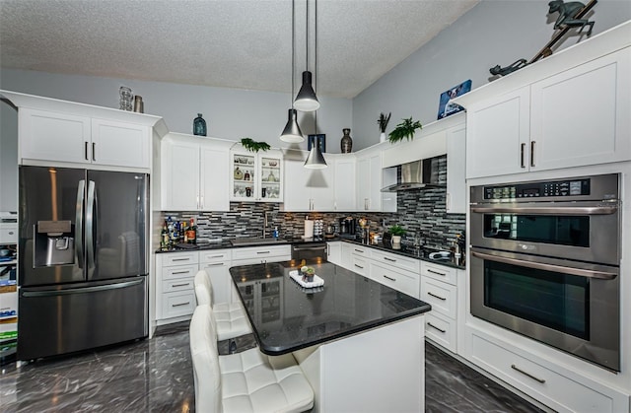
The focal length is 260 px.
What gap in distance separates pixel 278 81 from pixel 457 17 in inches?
93.8

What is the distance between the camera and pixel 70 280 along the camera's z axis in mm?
2455

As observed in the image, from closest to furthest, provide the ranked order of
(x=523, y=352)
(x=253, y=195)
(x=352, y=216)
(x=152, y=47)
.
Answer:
(x=523, y=352) < (x=152, y=47) < (x=253, y=195) < (x=352, y=216)

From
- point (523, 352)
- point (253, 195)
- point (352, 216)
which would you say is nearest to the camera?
point (523, 352)

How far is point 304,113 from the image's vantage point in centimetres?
464

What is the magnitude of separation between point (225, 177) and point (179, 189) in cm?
61

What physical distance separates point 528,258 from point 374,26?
2.61 meters

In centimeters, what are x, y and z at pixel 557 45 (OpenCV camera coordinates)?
(181, -120, 198)

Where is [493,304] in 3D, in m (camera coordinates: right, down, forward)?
(1.37, 0.75, 2.03)

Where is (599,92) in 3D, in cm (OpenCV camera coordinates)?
(161, -65, 150)

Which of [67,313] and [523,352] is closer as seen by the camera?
[523,352]

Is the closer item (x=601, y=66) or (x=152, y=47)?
(x=601, y=66)

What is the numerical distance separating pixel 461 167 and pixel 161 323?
3.79 metres

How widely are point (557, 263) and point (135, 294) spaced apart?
3.58 metres

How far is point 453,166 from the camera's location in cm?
262

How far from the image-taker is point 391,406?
4.64ft

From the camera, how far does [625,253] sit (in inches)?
55.1

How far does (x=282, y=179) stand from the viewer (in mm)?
4168

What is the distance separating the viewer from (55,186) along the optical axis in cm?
240

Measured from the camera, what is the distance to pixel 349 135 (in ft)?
15.8

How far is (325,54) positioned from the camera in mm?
3291

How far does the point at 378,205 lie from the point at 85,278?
11.3ft

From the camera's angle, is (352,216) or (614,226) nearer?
(614,226)
